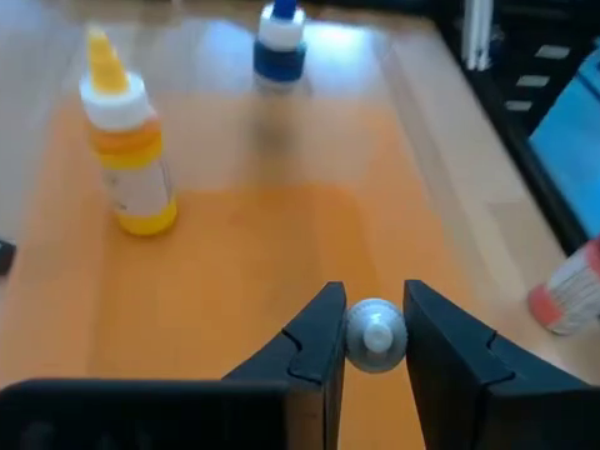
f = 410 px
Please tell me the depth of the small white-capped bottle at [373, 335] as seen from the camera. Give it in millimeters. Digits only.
91

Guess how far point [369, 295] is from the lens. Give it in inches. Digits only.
9.7

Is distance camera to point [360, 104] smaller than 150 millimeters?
nope

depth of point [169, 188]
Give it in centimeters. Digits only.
24.0

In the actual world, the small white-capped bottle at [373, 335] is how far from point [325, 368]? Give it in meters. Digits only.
0.032

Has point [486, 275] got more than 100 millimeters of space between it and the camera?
yep

